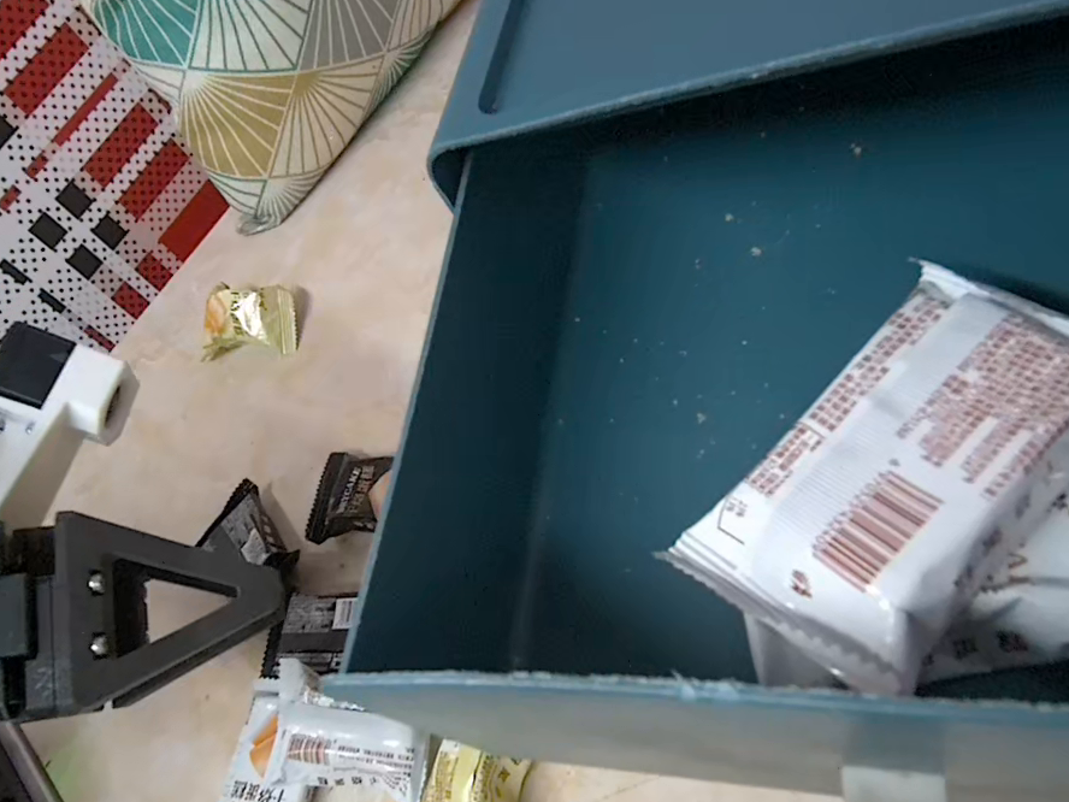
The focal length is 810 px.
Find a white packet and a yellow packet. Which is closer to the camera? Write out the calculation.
White packet: at (988, 391), depth ~ 14.8 cm
Yellow packet: at (476, 783), depth ~ 33.1 cm
Depths: 14.8 < 33.1
Closer to the camera: white packet
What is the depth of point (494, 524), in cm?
19.4
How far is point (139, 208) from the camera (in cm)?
68.3
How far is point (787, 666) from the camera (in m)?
0.162
